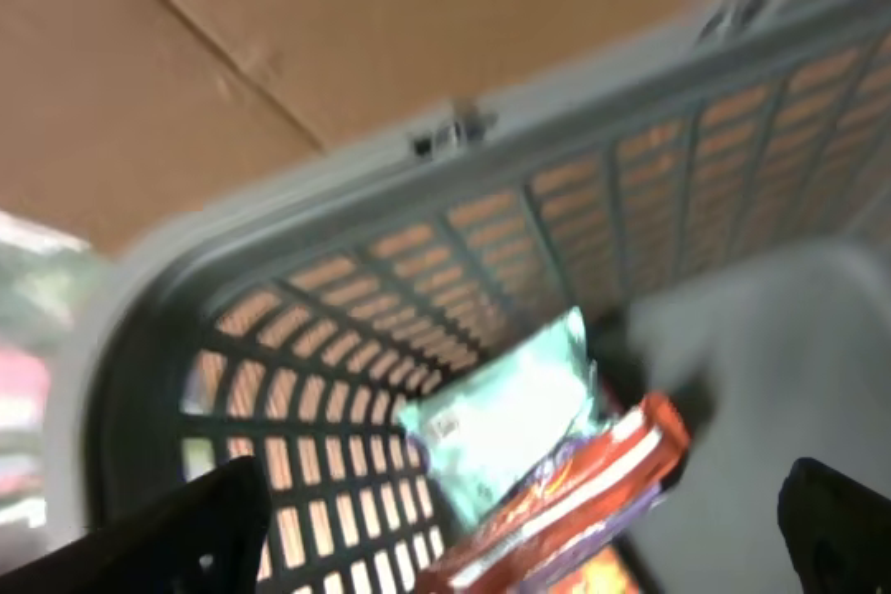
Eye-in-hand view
In gripper coordinates, the offset from the fingertips to the packet near column 555, row 522 is 0.7 in right, 6.8 in down and 5.7 in forward.
